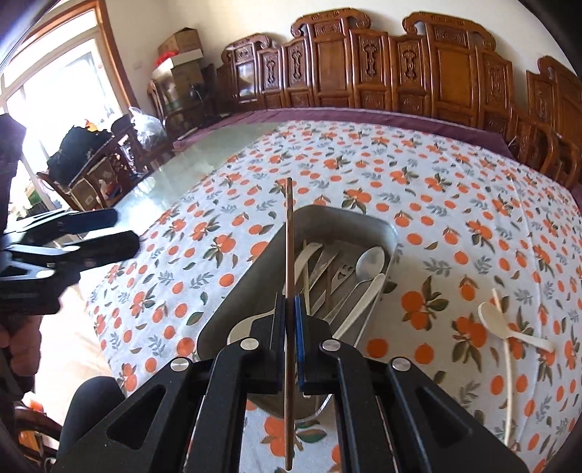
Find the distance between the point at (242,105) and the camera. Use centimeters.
I'd say 151.9 centimeters.

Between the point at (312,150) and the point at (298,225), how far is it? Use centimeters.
Best guess: 30.2 centimeters.

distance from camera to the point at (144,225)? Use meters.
Roughly 0.439 meters.

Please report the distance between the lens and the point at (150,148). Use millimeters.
Somewhere near 1396 millimeters.

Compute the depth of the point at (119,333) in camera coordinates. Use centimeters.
It's about 25.0 centimeters away.

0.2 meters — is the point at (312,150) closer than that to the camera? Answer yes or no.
no

